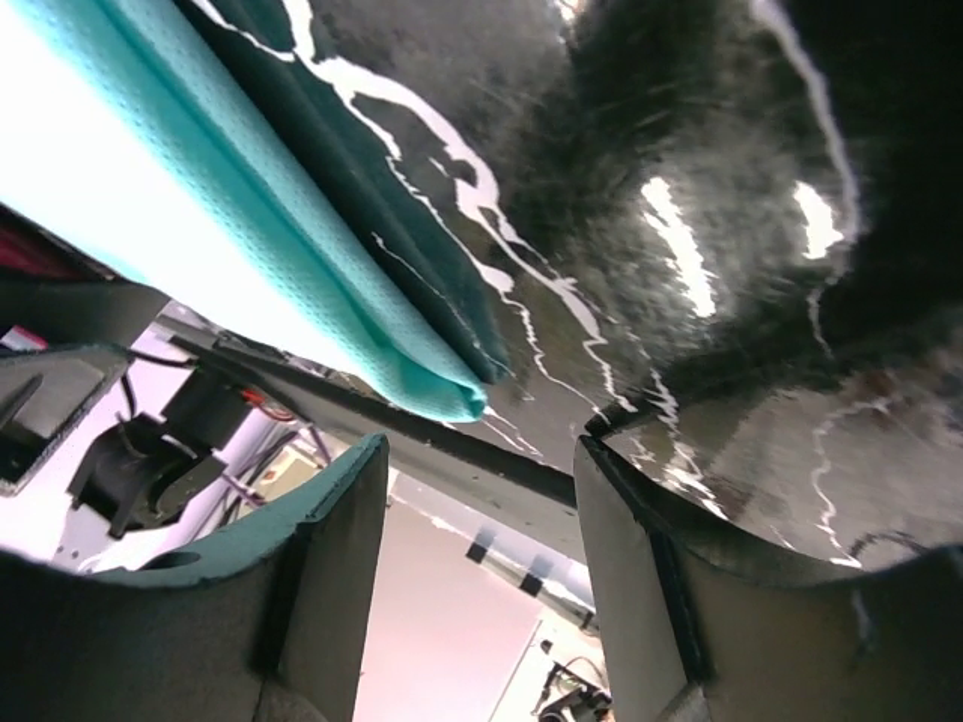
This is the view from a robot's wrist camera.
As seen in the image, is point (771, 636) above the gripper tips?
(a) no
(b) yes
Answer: (a) no
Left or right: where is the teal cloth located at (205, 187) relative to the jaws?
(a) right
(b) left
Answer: (b) left
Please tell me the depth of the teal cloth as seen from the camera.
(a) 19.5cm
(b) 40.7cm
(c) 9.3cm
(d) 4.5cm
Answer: (c) 9.3cm
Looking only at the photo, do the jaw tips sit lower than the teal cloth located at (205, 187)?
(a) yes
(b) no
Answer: (a) yes
